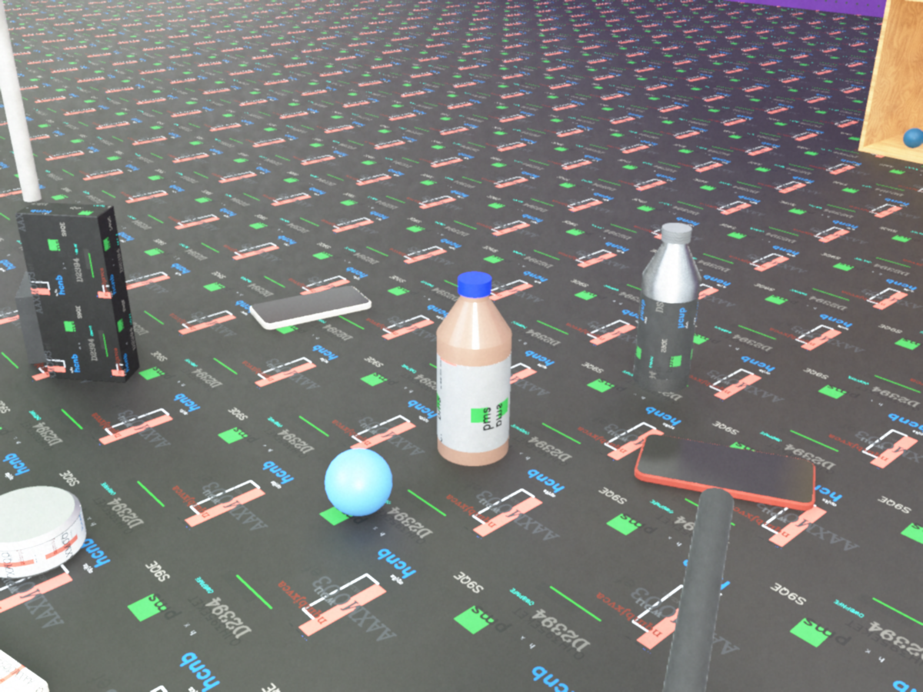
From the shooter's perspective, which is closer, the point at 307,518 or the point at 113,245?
the point at 307,518

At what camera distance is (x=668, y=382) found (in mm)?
1033

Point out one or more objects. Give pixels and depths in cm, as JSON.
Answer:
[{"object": "phone", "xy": [728, 471], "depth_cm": 88.6}]

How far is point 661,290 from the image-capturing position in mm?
989

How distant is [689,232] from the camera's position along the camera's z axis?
97.8cm

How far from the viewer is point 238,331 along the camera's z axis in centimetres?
116.9

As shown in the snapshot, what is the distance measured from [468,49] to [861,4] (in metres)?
1.763

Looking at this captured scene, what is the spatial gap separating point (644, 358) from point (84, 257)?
59.5 cm

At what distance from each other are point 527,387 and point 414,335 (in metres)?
0.183

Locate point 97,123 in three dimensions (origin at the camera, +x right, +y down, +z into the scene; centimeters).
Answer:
(-80.4, -49.2, 212.3)

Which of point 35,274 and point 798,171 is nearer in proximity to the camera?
point 35,274

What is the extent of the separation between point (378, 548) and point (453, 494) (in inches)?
3.87

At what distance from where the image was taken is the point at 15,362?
1094 millimetres

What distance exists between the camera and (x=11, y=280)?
131.3cm

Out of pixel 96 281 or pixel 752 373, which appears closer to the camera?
pixel 96 281

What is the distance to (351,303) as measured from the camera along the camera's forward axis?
1.227 meters

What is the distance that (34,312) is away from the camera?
1066 millimetres

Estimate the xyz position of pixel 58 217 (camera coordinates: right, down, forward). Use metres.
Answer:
(-0.408, -0.130, 0.972)
